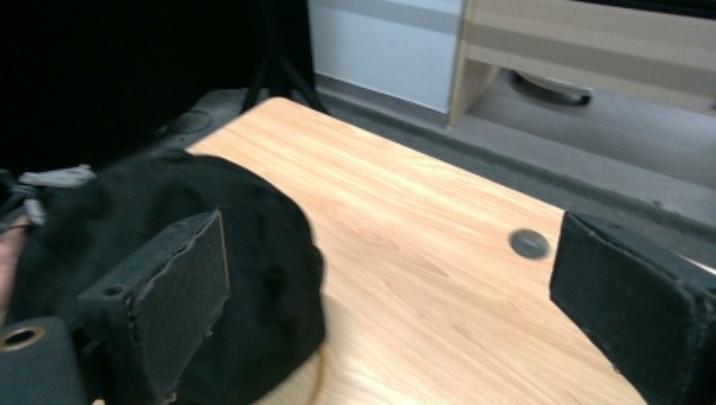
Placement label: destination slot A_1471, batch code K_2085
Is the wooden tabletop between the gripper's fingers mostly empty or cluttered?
Empty
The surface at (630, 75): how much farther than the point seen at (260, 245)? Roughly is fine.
97 cm.
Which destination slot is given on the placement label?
The destination slot is A_1471.
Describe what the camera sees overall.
A light wood-grain table fills the middle of the view, with a dark round spot on its surface and a large black fabric-like item on the left. Two dark gripper fingers reach in from the lower left and right. Behind the table are a grey floor and pale wooden furniture.
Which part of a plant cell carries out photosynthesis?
The chloroplast
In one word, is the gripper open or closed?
Open
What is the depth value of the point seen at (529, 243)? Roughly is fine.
I'd say 47 cm.
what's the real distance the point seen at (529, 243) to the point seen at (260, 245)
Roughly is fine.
Around 38 cm, point to point.
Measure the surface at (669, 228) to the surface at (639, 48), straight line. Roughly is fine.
60 cm or so.
